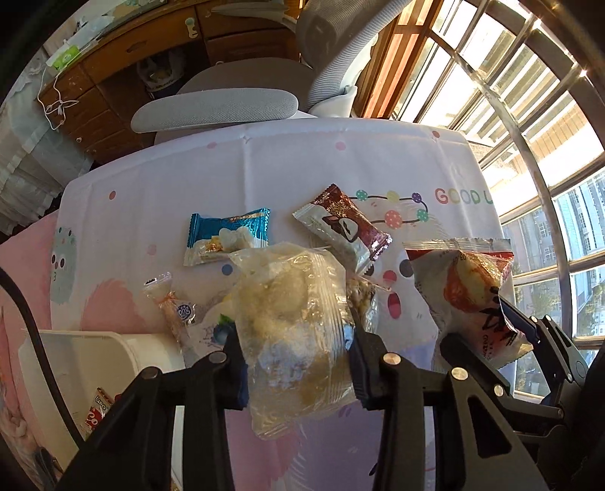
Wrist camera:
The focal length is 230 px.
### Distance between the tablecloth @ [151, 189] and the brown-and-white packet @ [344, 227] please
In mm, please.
219 millimeters

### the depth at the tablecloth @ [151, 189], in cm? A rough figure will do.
22 centimeters

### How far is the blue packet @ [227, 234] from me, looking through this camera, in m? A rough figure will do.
0.19 meters

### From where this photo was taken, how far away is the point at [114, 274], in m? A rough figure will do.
0.20 meters

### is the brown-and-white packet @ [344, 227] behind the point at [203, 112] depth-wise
No

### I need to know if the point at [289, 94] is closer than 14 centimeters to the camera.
No

